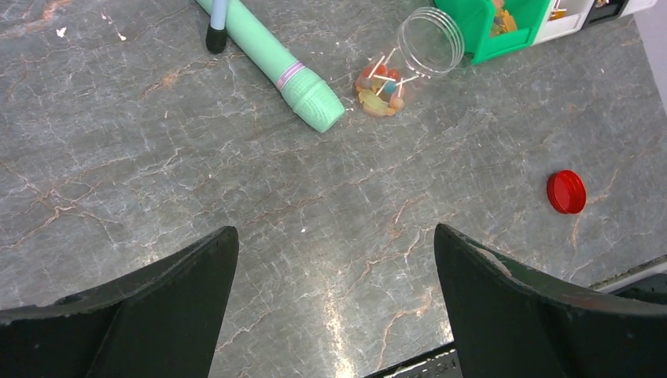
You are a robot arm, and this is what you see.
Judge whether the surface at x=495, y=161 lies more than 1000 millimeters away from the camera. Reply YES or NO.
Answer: NO
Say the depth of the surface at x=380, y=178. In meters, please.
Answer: 0.394 meters
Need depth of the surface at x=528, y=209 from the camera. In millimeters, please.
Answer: 466 millimeters
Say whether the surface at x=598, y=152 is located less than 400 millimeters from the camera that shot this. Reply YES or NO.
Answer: NO
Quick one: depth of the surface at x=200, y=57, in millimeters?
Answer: 347 millimeters
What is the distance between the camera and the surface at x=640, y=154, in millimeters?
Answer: 581 millimeters
